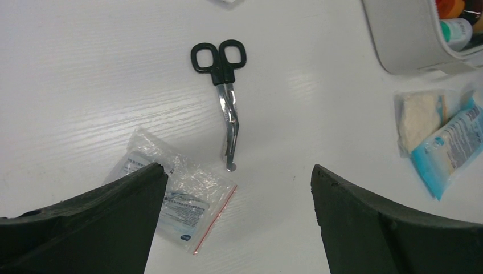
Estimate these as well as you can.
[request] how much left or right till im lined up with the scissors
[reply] 22 mm to the left
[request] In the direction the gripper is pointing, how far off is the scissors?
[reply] approximately 153 mm
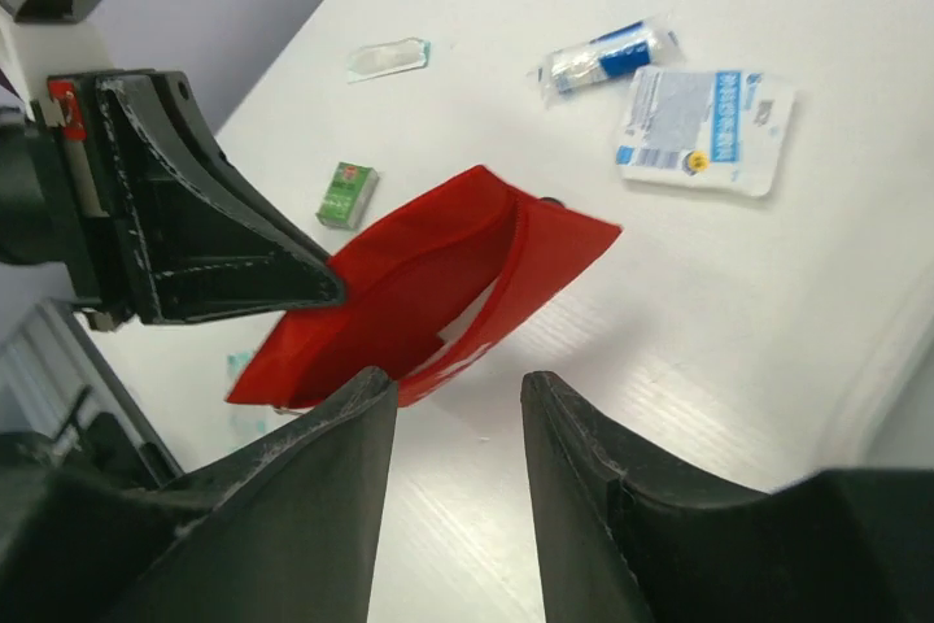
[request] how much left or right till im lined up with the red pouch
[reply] 7 mm to the right
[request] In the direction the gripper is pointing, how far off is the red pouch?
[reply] approximately 97 mm
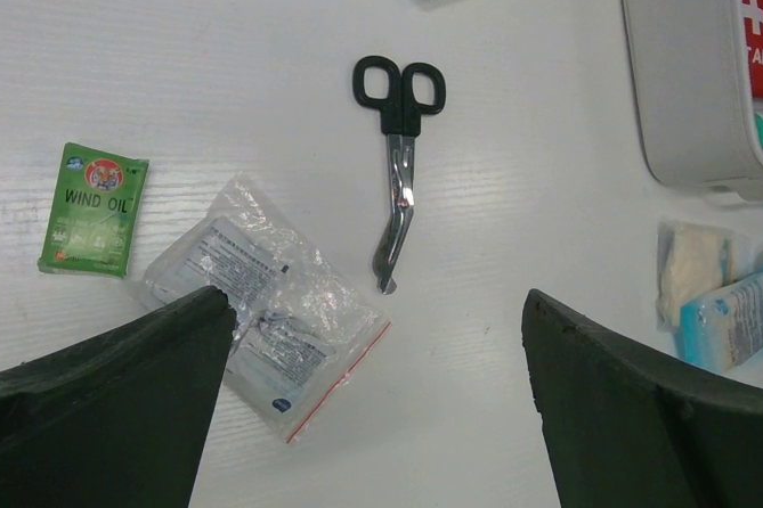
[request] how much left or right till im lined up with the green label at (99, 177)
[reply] 128 mm to the left
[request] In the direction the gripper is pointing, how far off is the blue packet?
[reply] approximately 137 mm
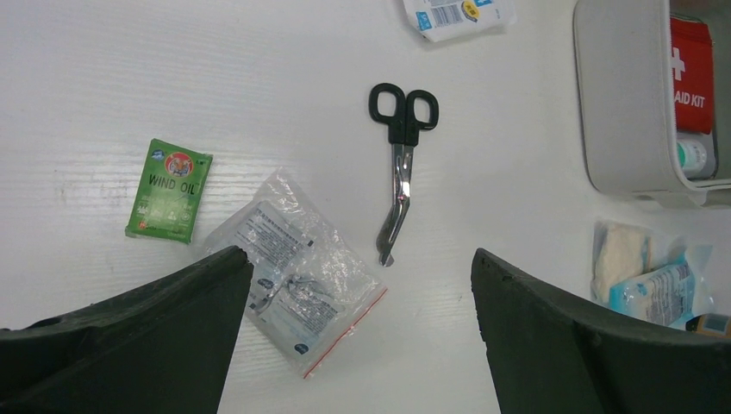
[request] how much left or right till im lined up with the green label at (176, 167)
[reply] 112 mm to the left
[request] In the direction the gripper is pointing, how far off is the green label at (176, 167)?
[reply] approximately 77 mm
